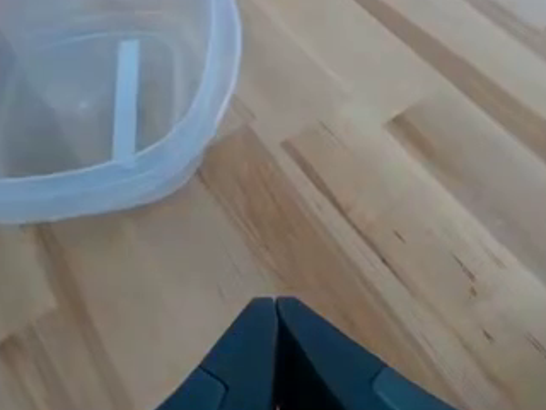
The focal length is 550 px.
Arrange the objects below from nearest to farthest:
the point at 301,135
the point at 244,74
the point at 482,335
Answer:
the point at 482,335 < the point at 301,135 < the point at 244,74

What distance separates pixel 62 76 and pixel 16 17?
0.046 meters

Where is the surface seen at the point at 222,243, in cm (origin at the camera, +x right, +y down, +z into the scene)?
(-2.4, 1.8, 26.1)

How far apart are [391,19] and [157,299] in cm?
20.2

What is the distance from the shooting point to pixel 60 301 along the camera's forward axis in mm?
251

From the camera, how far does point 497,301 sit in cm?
23.8

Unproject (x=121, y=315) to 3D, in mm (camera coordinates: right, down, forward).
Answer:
(-69, 50, 246)

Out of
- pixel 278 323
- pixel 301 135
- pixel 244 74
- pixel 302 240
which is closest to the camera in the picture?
pixel 278 323

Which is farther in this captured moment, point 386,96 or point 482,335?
point 386,96

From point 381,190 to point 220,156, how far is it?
0.082 meters

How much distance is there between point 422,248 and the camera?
0.252 m

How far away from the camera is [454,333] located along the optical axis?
0.233 m

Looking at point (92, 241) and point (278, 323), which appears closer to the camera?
point (278, 323)

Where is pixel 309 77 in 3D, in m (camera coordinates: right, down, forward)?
(0.019, -0.068, 0.305)

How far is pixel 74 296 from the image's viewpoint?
0.828 ft

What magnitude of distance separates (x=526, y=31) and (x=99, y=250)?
0.250m

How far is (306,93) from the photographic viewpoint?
0.985 feet

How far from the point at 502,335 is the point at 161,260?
0.496 feet

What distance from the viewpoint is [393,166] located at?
274 mm

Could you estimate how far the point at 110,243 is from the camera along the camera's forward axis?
265 mm

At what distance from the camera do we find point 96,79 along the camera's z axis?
31.9 cm

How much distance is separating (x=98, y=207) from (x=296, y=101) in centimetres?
11.7

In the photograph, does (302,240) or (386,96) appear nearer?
(302,240)
